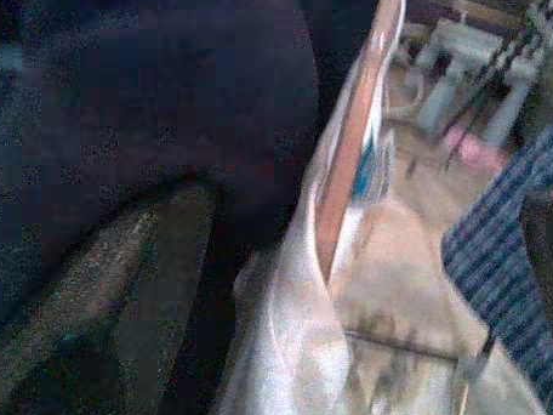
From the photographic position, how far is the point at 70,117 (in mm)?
82

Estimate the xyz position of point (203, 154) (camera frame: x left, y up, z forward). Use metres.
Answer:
(0.013, 0.009, 0.088)

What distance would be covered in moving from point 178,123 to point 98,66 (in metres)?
0.02

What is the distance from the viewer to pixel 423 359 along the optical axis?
923 millimetres

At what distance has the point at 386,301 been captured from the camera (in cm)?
98.4

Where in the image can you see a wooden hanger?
(360, 101)

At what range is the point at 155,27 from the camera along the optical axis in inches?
3.36

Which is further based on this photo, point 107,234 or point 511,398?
point 511,398

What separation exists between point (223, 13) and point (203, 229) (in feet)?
0.13

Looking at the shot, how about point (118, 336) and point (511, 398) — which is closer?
point (118, 336)

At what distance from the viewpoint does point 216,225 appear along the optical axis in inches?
4.03

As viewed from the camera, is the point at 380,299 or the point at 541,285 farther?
the point at 380,299

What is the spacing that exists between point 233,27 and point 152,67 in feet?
0.06

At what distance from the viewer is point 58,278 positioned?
0.07m

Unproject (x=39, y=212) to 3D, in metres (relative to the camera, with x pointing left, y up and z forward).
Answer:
(0.036, -0.001, 0.077)

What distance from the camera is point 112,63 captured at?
3.35 inches

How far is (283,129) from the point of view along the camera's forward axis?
0.10m

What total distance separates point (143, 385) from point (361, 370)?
0.89 m
